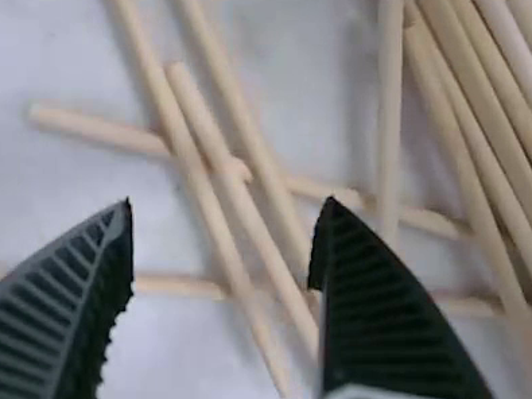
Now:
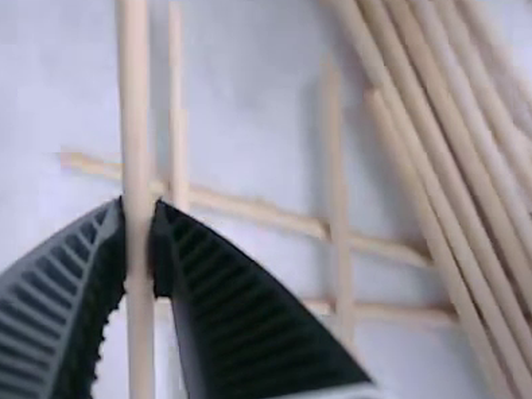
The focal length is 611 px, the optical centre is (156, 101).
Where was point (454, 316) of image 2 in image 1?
[497, 304]
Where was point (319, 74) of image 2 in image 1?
[338, 12]
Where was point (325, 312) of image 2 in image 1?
hidden
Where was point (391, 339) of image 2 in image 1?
hidden
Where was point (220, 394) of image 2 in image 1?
on the gripper
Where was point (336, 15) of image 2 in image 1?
out of view
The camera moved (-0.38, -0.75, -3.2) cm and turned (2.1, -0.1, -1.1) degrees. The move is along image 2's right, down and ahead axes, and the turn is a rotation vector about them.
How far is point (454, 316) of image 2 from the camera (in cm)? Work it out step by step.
In image 1: (497, 304)
Lens distortion: small
With the camera's turn undone = (497, 304) rotated by (-2.1, 0.1, 1.1) degrees = (499, 336)
Disparity in x = 499 − 454 = 45 px
Pixels from centre = 499 − 156 = 343 px
Depth = (focal length × move right − pixels from centre × move ahead) ÷ disparity = (611 × (-0.38) − 343 × (-3.2)) ÷ 45 = (-232.18 − (-1097.6)) ÷ 45 = 865.42 ÷ 45 = 19.2 cm
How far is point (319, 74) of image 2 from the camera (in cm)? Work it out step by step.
In image 1: (338, 12)
Lens distortion: small
With the camera's turn undone = (338, 12) rotated by (-2.1, 0.1, 1.1) degrees = (340, 38)
Disparity in y = 38 − 74 = -36 px
Pixels from centre = 38 − 101 = -63 px
Depth = (focal length × move down − pixels from centre × move ahead) ÷ disparity = (611 × (-0.75) − (-63) × (-3.2)) ÷ (-36) = (-458.25 − 201.6) ÷ (-36) = -659.85 ÷ (-36) = 18.3 cm
